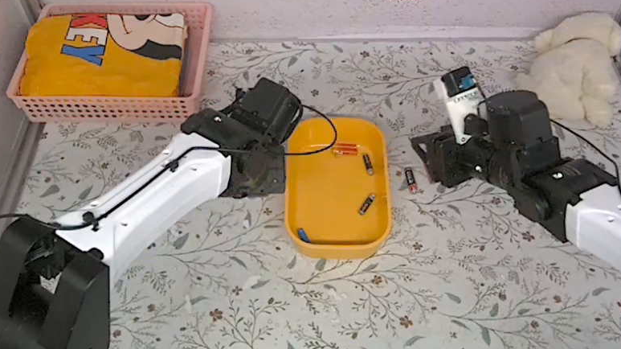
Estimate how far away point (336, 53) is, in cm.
122.9
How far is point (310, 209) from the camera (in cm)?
99.4
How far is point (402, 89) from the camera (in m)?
1.169
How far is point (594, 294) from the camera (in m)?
0.905
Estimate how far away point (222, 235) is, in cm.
96.7
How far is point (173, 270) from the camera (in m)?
0.931
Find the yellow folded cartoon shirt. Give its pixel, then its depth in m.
(141, 54), 1.126 m
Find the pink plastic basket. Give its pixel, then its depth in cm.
(79, 61), 108.9 cm
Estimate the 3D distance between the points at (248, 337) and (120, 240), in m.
0.447
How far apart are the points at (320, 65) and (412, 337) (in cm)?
55.0
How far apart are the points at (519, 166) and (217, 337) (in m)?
0.502
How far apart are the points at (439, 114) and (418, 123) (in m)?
0.046
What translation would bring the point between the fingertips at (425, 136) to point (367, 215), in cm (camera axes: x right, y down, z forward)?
-7.2, 13.8, 12.3
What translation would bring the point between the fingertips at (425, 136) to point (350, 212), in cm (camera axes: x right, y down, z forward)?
-10.0, 13.4, 12.6
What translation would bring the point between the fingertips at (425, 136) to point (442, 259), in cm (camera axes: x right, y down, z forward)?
4.2, 19.9, 7.8
